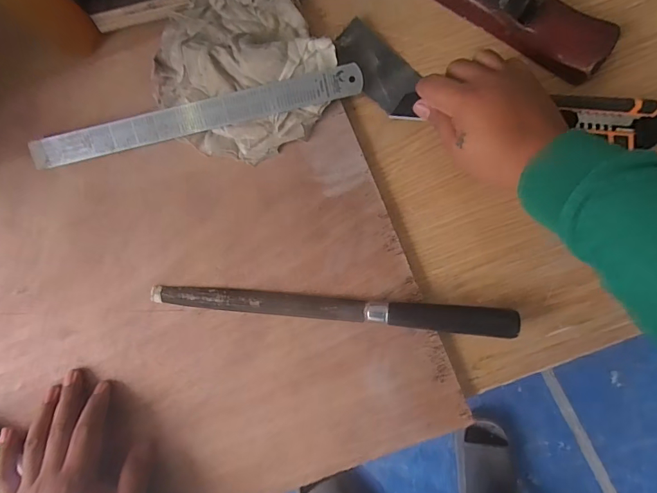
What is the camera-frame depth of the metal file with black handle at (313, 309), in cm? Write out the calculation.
Opposite edges: (150, 293), (520, 325)
Physical span parallel to the image plane ≈ 33.1 cm
Apparent span = sqrt((520 - 150)^2 + (325 - 293)^2) = 371 px
Focal length ≈ 430 px
Depth = focal length * physical span / apparent span = 430 * 33.1 / 371 = 38.4 cm
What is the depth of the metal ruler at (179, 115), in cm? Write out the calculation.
Opposite edges: (33, 156), (362, 77)
Physical span parallel to the image plane ≈ 32.7 cm
Apparent span = sqrt((362 - 33)^2 + (156 - 77)^2) = 338 px
Depth = focal length * physical span / apparent span = 430 * 32.7 / 338 = 41.6 cm
